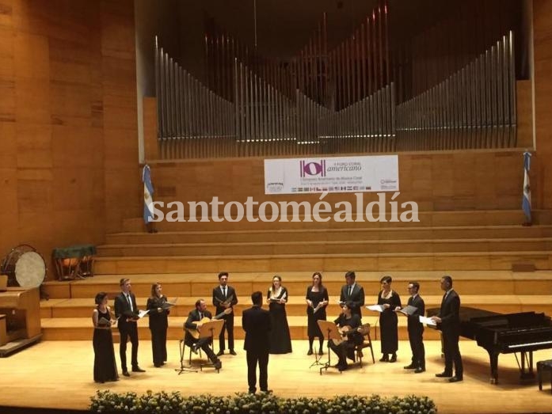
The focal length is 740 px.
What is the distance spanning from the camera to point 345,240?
13.3 metres

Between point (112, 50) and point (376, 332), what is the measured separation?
7.45 m

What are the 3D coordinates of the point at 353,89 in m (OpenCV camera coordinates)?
(1.48, -2.24, 14.03)

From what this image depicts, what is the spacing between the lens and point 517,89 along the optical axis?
43.8 feet

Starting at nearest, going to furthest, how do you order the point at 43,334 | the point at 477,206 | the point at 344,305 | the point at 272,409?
the point at 272,409 → the point at 344,305 → the point at 43,334 → the point at 477,206

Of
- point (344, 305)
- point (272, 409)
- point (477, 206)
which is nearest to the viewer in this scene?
point (272, 409)

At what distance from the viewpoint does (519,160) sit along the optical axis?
13157 millimetres

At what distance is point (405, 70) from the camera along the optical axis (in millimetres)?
14161

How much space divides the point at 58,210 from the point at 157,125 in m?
2.64

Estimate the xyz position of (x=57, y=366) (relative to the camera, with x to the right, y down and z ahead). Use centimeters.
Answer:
(-281, 206, 950)

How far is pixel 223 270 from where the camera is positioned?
12.9 m

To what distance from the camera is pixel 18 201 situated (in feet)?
40.5

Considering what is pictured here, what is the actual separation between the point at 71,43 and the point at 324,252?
5897mm

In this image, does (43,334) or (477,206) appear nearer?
(43,334)

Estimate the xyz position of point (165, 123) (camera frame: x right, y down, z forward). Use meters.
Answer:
(-2.14, -1.63, 14.31)

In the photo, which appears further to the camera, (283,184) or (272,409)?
(283,184)

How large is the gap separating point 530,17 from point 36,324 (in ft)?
32.3

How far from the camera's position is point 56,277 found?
12.7 meters

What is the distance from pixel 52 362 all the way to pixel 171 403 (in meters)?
2.96

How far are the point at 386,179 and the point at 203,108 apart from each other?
3.77m

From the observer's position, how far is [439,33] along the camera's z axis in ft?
46.1

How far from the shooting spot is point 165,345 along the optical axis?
31.9ft

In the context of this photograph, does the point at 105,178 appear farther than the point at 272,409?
Yes
